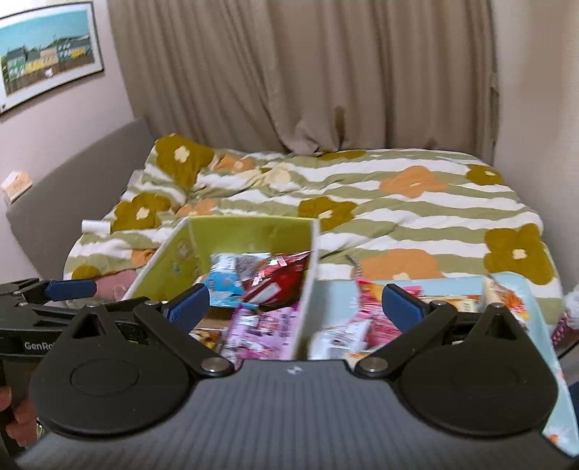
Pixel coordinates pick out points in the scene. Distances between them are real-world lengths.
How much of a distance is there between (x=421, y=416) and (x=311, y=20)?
4.659 ft

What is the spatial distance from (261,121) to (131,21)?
3.622ft

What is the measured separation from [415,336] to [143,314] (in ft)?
0.28

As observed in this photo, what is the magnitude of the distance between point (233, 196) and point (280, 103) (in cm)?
53.2

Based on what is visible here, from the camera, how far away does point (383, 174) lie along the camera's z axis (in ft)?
3.58

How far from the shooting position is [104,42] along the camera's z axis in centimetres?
104.8

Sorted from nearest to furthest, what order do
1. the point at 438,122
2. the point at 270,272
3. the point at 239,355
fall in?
the point at 239,355, the point at 270,272, the point at 438,122

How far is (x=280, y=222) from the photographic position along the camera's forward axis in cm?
44.9

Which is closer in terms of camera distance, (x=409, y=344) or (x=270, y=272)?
(x=409, y=344)

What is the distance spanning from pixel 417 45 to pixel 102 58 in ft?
5.81

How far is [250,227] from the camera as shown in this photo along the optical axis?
467mm

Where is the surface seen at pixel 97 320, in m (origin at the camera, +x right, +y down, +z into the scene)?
(-0.066, 0.032, 0.069)

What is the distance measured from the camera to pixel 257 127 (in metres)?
1.48

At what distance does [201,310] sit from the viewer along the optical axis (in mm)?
113

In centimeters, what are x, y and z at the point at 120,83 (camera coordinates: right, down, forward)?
(-110.9, -90.8, 129.0)

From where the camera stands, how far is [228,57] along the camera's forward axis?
1218mm

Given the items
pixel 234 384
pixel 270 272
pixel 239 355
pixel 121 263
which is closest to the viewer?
pixel 234 384

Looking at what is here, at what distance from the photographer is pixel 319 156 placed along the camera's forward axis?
1.35 meters

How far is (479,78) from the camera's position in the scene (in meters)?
1.02

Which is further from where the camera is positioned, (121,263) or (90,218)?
(90,218)

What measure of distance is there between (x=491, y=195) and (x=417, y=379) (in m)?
1.12

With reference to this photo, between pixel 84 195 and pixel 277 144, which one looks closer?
pixel 84 195

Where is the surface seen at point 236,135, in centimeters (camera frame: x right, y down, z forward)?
(-34.4, -54.1, 154.1)
